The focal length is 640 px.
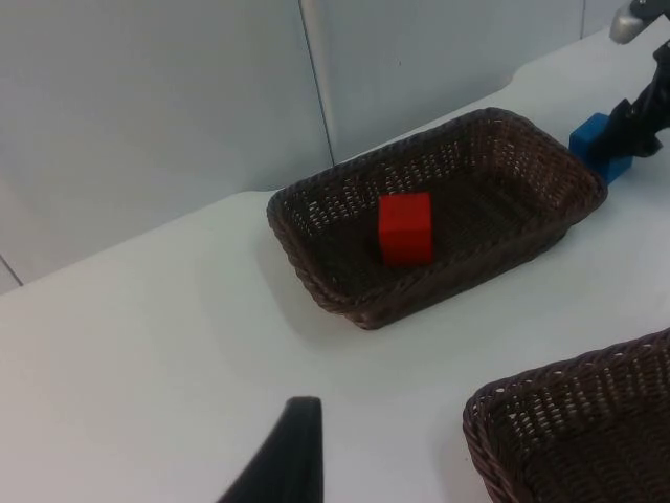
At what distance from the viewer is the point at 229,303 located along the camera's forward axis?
0.661 meters

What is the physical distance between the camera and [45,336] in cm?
67.0

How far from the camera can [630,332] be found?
0.557 m

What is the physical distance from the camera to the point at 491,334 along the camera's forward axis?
0.580 metres

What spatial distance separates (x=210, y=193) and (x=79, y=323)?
21.2 centimetres

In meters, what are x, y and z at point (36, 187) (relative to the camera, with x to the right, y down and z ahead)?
(-0.313, -0.079, 0.670)

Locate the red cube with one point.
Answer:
[405,226]

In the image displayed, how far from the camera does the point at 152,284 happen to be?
2.299ft

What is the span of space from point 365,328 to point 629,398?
0.747 feet

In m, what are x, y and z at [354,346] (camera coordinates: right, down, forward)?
(0.015, 0.077, 0.596)

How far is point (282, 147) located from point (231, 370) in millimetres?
305

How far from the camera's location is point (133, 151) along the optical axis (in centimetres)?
69.6

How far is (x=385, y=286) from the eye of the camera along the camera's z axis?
547 mm

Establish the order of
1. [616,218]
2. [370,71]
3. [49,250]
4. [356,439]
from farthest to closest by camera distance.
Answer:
[370,71] > [49,250] > [616,218] > [356,439]

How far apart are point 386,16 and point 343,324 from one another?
1.211 feet

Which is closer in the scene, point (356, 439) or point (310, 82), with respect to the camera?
point (356, 439)

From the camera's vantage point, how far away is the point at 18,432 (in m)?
0.591

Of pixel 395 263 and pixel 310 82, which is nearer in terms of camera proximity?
pixel 395 263
